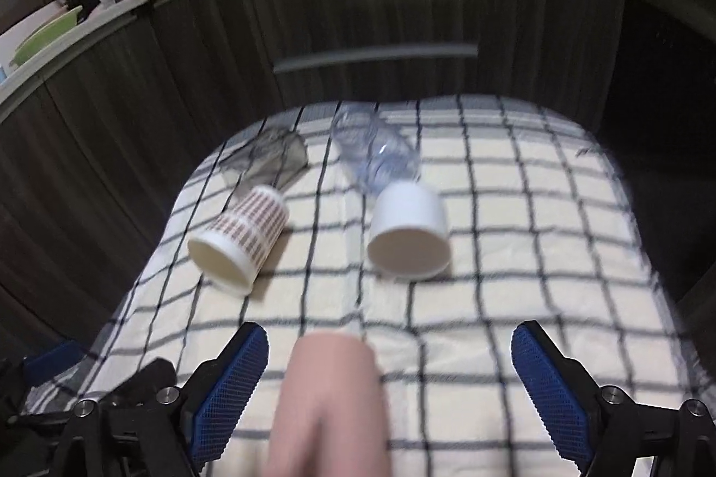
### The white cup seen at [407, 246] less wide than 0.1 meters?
Yes

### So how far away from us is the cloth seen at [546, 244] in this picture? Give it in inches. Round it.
12 inches

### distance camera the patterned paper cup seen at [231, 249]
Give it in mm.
255 millimeters

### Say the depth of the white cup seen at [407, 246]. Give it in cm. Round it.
26 centimeters

